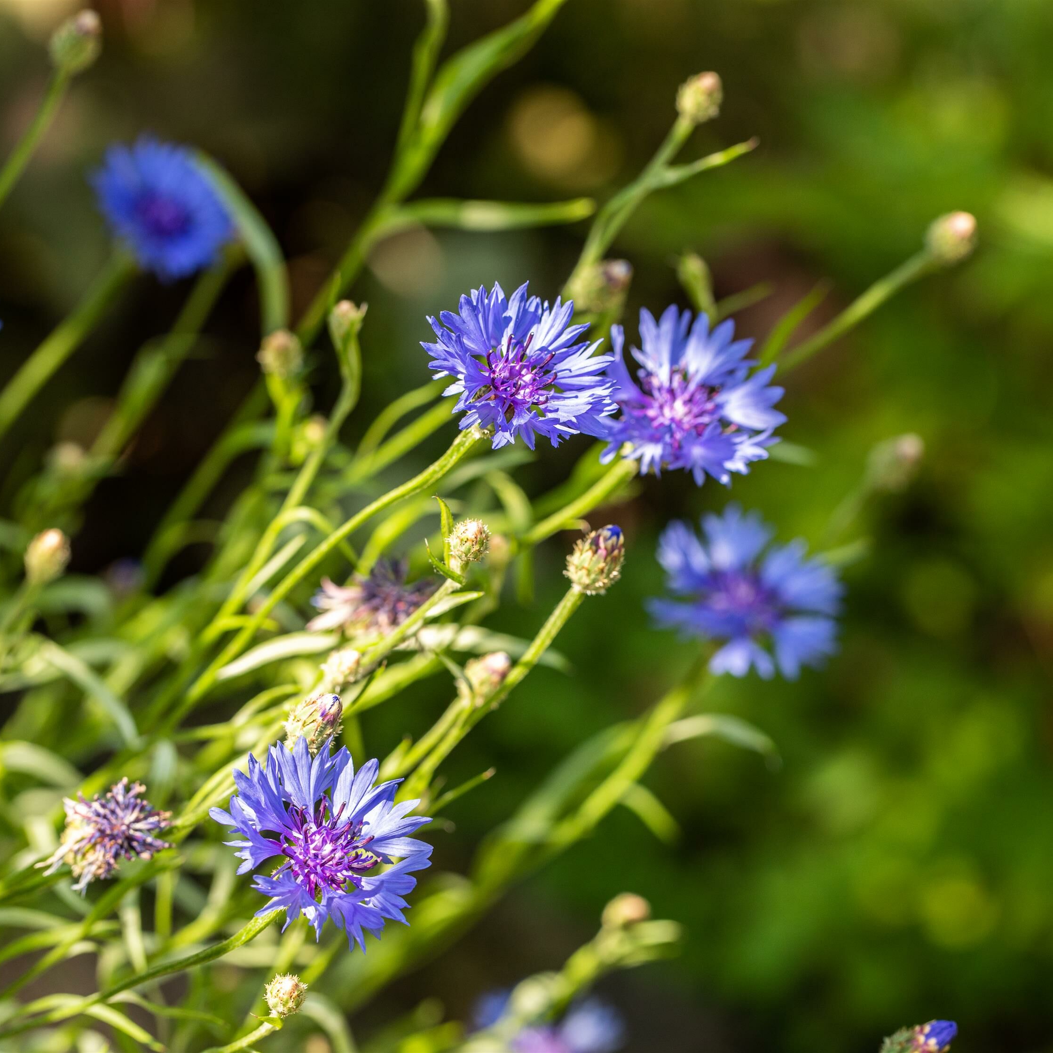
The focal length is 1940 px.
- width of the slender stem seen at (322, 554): 0.3 centimetres
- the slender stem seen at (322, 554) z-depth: 36.6 centimetres
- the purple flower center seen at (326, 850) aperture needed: 1.8 centimetres
